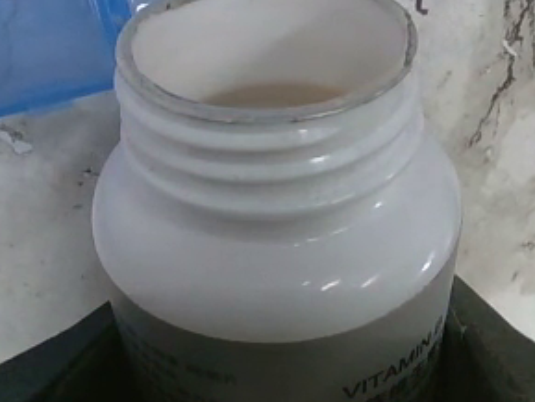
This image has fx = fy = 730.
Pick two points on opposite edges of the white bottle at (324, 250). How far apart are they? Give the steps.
True span: about 4.6 cm
Edge pixels: (118, 309), (460, 212)
Span in pixels = sqrt((460 - 118)^2 + (309 - 212)^2) = 355 px
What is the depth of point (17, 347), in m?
0.145
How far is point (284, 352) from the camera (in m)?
0.086
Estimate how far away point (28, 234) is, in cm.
14.0
